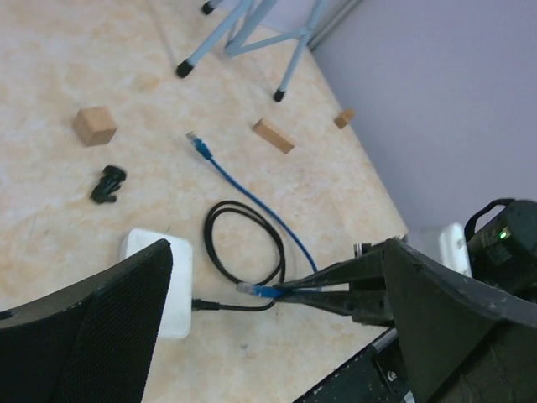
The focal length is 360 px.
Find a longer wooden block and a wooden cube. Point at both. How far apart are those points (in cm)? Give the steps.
Longer wooden block: pixel (274, 134), depth ≈ 61.7 cm
Wooden cube: pixel (95, 127), depth ≈ 37.7 cm
Gap in the image plane ≈ 18.9 cm
Depth gap = 61.7 - 37.7 = 24.0 cm
Straight-line distance = √(gap in the image plane² + depth gap²) = √(18.9² + 24.0²) = 30.5 cm
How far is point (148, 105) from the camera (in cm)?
48.5
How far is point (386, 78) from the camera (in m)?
0.896
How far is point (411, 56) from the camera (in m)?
0.851
